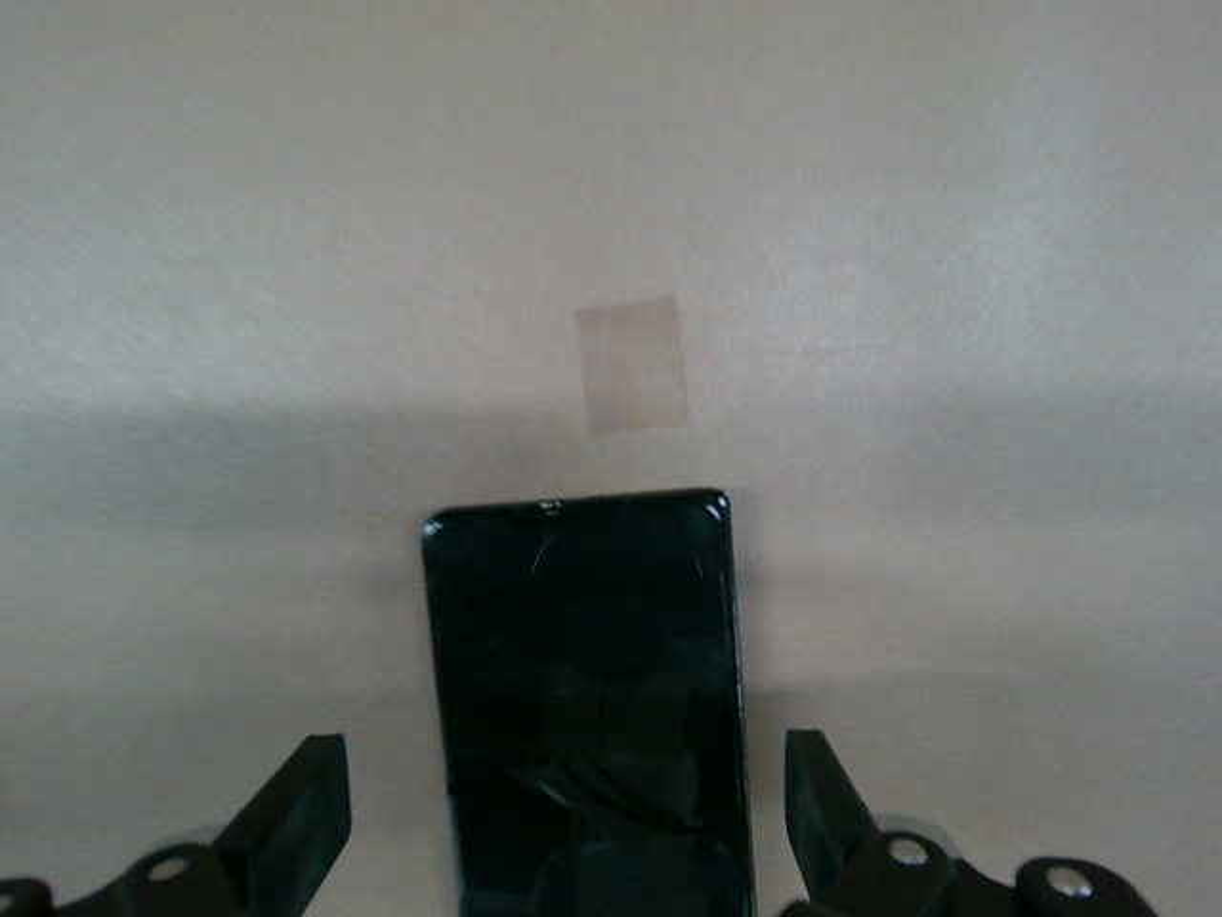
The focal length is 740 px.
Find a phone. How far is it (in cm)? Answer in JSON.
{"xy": [583, 616], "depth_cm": 17.2}
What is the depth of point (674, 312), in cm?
17.1
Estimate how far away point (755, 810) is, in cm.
18.4
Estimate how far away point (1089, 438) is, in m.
0.174
